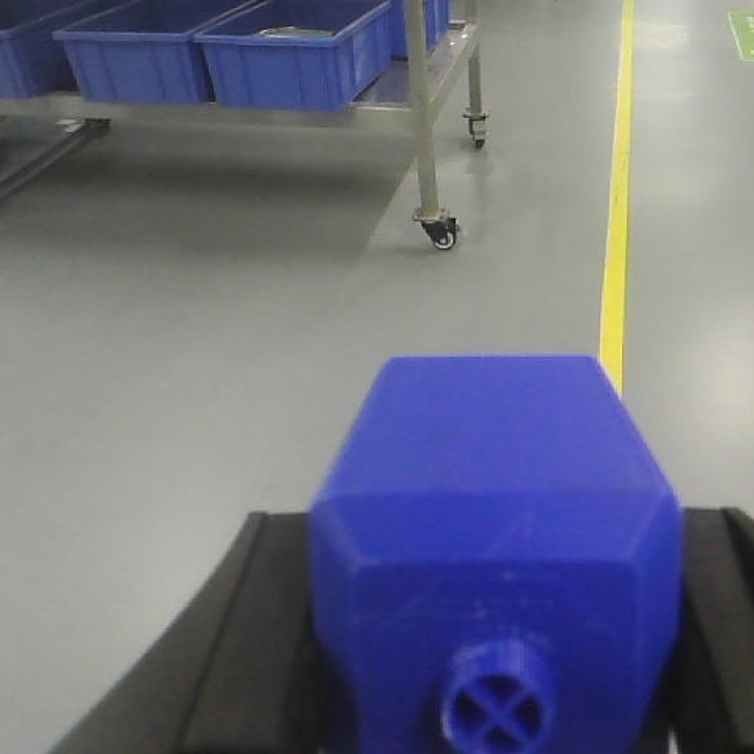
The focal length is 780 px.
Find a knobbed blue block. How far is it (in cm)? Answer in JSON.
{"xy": [497, 517], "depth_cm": 8.7}
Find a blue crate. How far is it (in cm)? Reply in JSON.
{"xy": [259, 71], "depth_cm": 187.9}
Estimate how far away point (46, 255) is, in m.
2.223
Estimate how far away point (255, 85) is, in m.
1.904
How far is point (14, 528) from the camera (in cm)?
141.6
